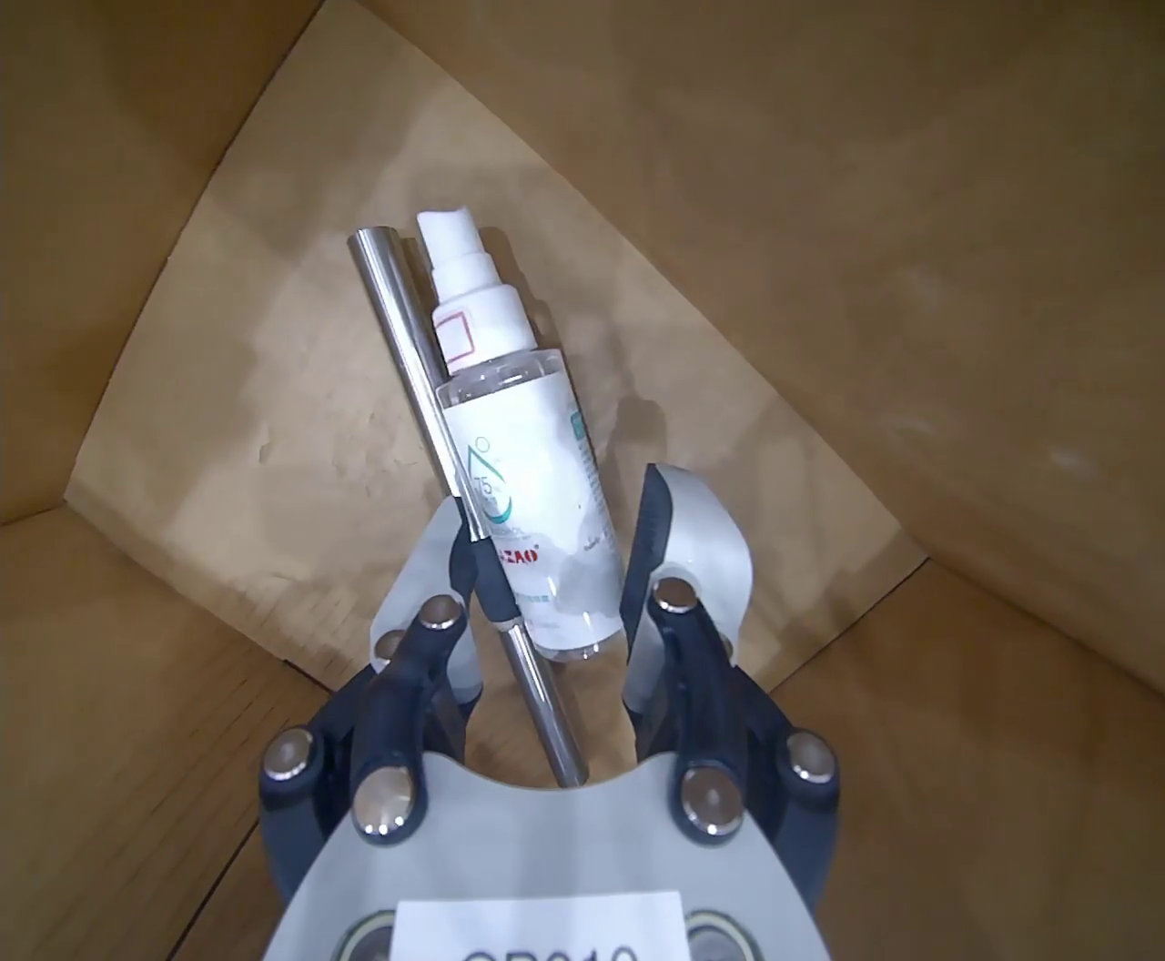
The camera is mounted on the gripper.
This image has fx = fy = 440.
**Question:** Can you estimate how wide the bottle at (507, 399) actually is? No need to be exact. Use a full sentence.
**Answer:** For the bottle at (507, 399), the width is 0.04 m.

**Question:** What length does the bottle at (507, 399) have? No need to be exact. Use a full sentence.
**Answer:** Along its longest axis, the bottle at (507, 399) measures 0.15 m.

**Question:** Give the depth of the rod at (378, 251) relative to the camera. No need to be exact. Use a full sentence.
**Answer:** From where the picture was taken, the rod at (378, 251) is about 0.14 m away.

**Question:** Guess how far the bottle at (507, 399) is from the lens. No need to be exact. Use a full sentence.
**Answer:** The range from the camera to the bottle at (507, 399) is 0.12 m.

